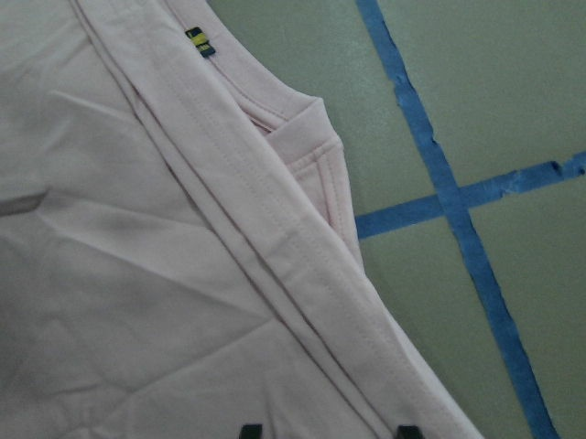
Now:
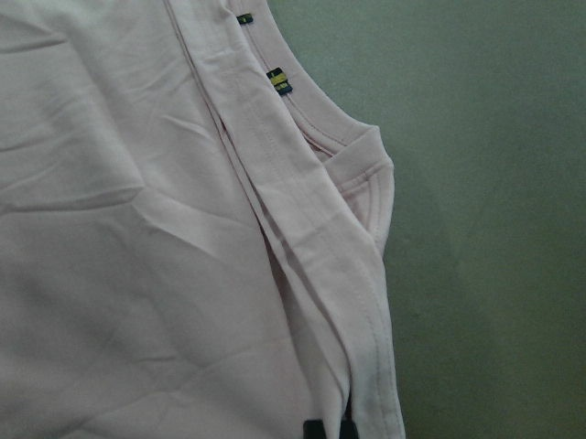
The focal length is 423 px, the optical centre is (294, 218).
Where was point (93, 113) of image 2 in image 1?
out of view
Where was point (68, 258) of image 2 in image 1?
out of view
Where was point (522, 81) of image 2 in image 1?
out of view
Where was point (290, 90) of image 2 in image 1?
moved
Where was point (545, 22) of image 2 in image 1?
out of view
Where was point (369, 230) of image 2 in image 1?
moved
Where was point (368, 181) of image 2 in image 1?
moved
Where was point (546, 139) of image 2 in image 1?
out of view
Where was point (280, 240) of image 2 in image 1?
moved
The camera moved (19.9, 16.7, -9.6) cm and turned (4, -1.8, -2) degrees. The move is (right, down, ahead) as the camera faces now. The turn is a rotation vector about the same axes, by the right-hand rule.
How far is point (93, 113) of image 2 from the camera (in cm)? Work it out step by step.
Same point in image 1: out of view, so can't triangulate
Depth: about 22.4 cm
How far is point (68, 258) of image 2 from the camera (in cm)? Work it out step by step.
Same point in image 1: out of view, so can't triangulate
Depth: about 19.9 cm
